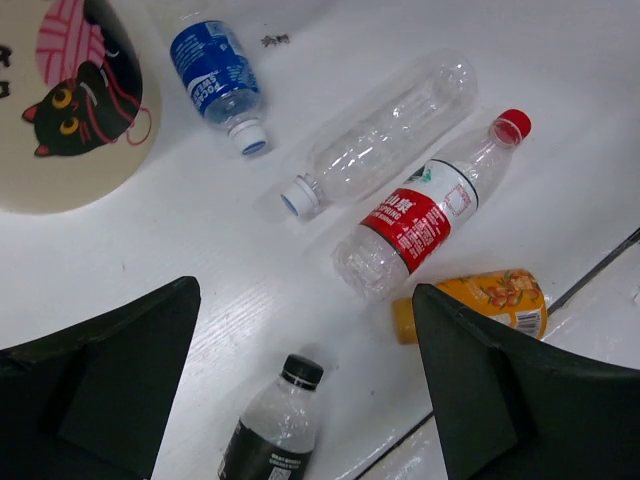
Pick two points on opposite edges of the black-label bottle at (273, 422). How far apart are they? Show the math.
Actual size ≈ 6.0 cm
Edge pixels: (244, 411), (315, 439)
Size in pixels = √((315 - 244)² + (439 - 411)²) = 76 px
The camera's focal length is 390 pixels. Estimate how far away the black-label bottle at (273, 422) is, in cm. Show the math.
Distance = focal length × actual size / size in pixels = 390 × 6.0 / 76 = 30.8 cm
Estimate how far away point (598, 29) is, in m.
0.445
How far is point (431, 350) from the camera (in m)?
0.124
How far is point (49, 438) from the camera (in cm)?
7.0
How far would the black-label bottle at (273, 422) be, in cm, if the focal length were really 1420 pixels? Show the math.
Distance = focal length × actual size / size in pixels = 1420 × 6.0 / 76 = 112.1 cm
